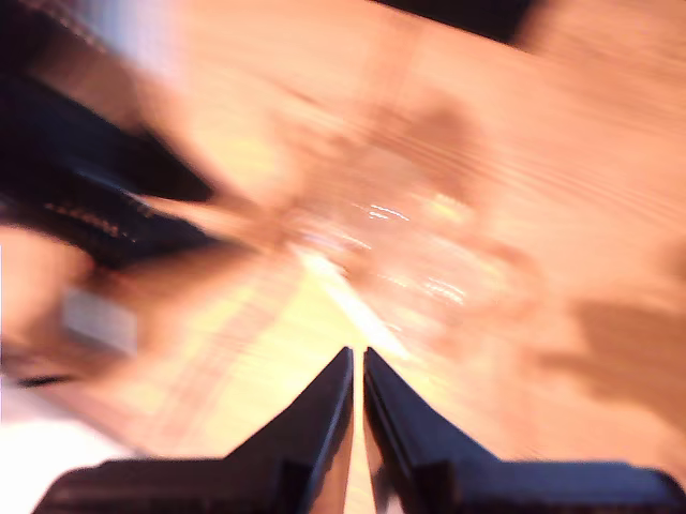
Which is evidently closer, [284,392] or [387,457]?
[387,457]

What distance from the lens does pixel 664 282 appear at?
361mm

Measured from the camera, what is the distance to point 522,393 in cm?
36.6

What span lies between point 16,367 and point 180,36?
361 millimetres

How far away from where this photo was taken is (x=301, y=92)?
0.458 meters

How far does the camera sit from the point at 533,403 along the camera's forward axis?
0.363 m

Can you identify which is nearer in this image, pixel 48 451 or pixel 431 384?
pixel 431 384

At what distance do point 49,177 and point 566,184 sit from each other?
1.156 ft

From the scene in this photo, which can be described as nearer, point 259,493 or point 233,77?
point 259,493

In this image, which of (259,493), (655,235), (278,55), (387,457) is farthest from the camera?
(278,55)

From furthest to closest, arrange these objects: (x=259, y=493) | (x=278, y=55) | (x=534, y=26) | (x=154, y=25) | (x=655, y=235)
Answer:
(x=154, y=25), (x=278, y=55), (x=534, y=26), (x=655, y=235), (x=259, y=493)

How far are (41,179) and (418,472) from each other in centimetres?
18.6

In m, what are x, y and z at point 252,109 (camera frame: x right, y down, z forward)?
(-0.092, -0.141, 0.465)

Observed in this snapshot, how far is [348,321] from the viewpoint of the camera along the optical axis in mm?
403

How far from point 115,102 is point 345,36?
29.0 cm

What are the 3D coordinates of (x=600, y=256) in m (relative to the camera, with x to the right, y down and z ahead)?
(0.192, -0.001, 0.374)

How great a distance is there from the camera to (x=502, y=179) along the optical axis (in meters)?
0.402

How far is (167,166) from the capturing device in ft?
0.856

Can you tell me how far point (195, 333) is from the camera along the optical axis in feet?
1.406

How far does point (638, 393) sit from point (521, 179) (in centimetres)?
18.1

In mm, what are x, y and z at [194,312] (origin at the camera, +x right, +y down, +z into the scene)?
(-137, 49, 433)

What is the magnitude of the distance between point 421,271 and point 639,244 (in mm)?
163

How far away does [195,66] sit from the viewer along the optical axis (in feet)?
1.608
